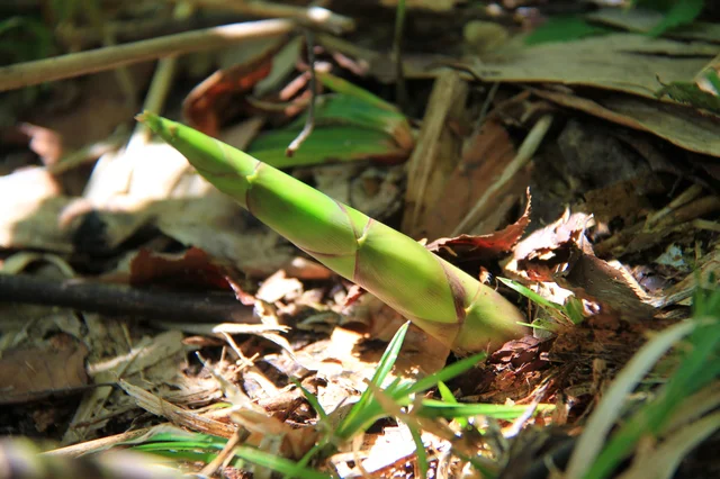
From the viewpoint of this photo, the curled dry leaf at (577, 267) is 371 mm away.
The camera is separated from the bamboo sheath by 344 mm.
From the viewpoint of this photo, the dark twig at (313, 99) is 471 mm away.
From where the picture was taken, the spot at (662, 62) is about 449 mm away.
Looking through the camera, the brown bark piece at (433, 152) is about 465 mm away.
The green leaf at (325, 146) has a depth from the camera of 481 mm.
Seen from the camera, the dead leaf at (600, 63) lies at a depth of 454 mm.
